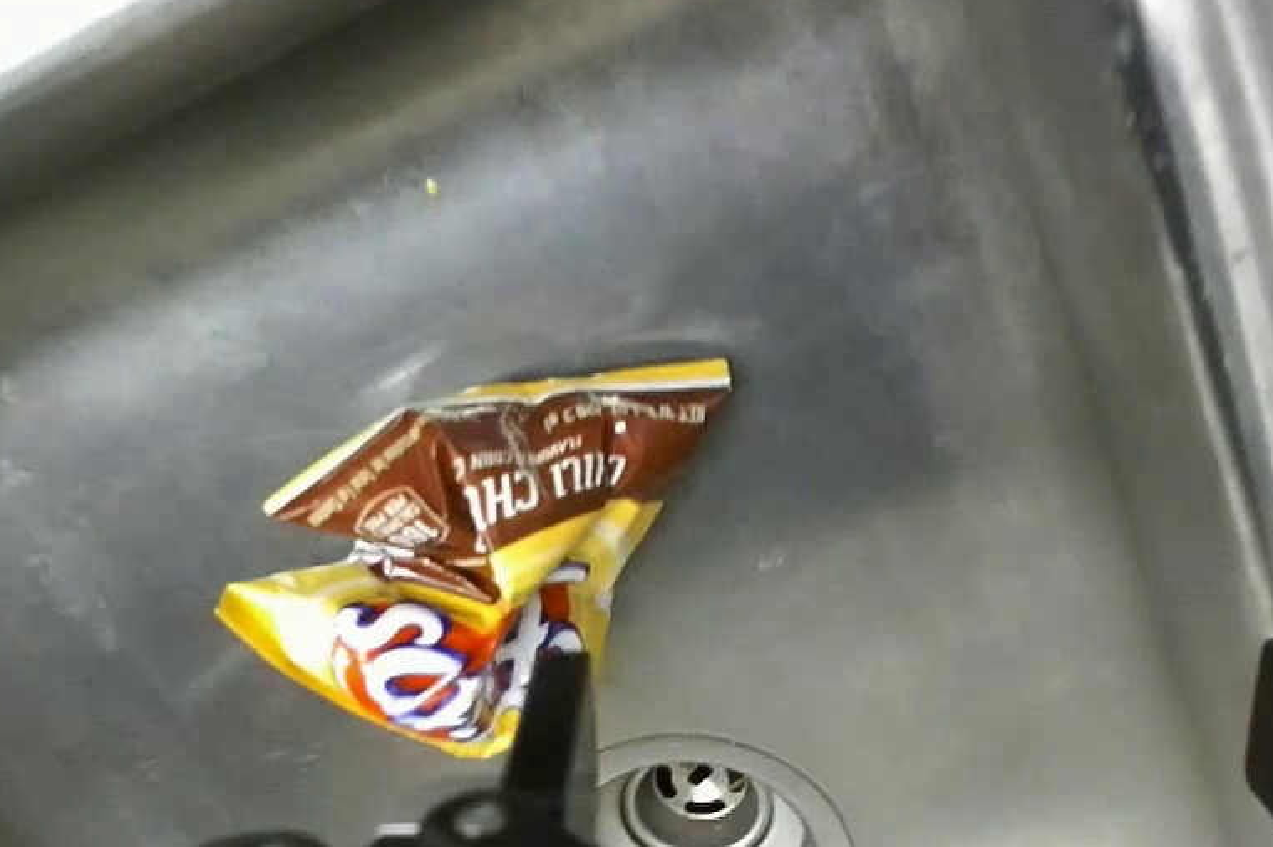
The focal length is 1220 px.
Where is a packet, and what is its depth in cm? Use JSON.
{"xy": [491, 494], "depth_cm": 29.3}
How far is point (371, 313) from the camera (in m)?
0.33
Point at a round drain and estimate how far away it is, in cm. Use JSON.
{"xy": [716, 812], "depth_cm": 42.9}
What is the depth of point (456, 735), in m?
0.33
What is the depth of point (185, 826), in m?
0.41
